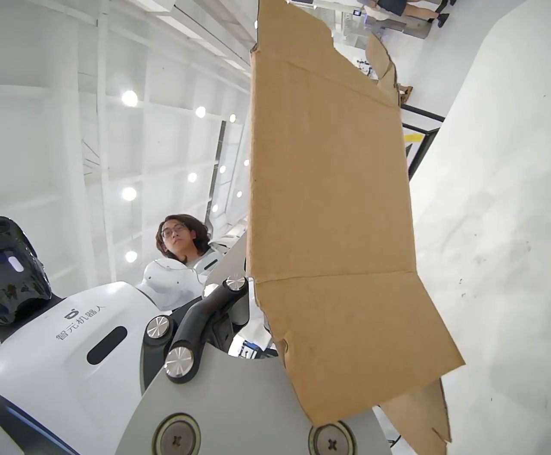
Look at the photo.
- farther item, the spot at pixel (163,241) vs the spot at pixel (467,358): The spot at pixel (163,241)
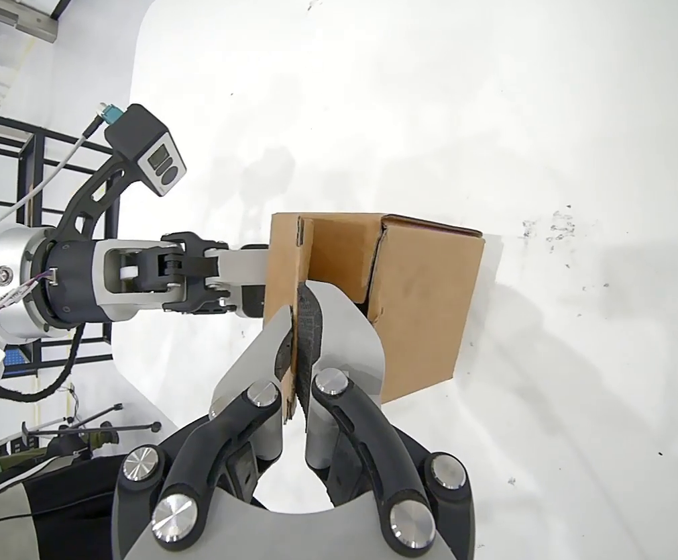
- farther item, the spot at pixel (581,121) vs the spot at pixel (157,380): The spot at pixel (157,380)
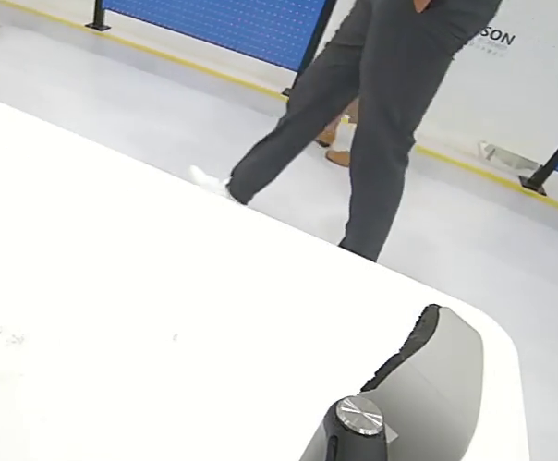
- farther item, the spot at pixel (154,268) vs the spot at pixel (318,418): The spot at pixel (154,268)
